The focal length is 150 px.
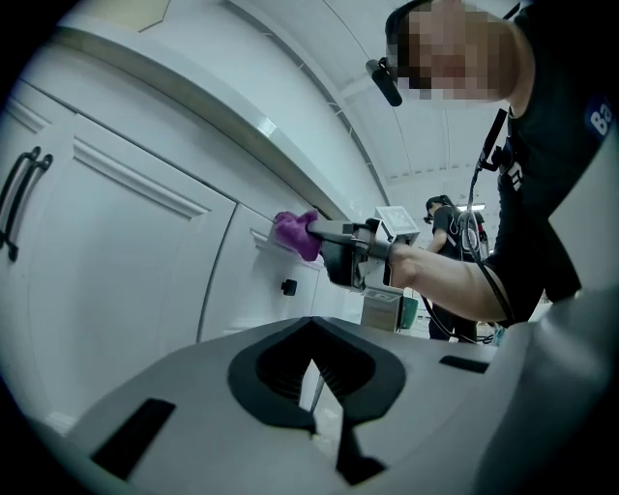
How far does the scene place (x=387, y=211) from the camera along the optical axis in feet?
0.77

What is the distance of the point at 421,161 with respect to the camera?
2.02 metres

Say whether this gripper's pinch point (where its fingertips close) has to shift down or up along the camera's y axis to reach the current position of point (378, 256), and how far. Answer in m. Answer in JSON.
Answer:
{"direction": "up", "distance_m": 0.039}

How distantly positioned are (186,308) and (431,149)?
318.2 centimetres

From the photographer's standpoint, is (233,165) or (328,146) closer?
(233,165)

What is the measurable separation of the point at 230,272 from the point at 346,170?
182.2 cm

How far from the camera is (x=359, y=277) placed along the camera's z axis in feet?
0.71

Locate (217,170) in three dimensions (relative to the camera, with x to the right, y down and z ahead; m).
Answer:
(-0.138, -0.114, 0.181)

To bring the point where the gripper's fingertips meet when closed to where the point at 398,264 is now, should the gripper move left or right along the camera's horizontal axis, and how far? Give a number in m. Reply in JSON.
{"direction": "right", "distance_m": 0.130}

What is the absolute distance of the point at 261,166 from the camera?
243 mm

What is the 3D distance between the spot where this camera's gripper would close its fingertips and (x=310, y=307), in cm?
24.7

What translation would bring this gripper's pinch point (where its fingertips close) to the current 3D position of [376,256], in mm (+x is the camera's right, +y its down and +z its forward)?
(93, -39, 98)

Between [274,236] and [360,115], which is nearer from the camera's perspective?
[274,236]

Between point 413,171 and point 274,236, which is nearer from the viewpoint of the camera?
point 274,236

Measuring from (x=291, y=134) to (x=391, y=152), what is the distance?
6.786ft

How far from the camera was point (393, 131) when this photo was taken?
172.0 centimetres

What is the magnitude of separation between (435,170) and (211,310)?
136.34 inches

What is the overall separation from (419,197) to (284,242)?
383.6 centimetres

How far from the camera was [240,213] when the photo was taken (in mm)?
210

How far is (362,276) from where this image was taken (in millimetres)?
206

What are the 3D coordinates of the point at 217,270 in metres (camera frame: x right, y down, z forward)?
(-0.130, 0.032, 0.182)

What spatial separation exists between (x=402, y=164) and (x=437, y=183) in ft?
3.00

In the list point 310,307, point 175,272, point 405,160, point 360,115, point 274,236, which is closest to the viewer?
point 175,272

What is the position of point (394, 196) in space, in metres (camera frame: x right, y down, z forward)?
(1.978, -1.187, 3.052)

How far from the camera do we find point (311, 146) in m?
1.13

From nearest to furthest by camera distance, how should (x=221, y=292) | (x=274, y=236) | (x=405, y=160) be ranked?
(x=221, y=292) < (x=274, y=236) < (x=405, y=160)

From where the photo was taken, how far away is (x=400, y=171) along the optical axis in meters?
2.38
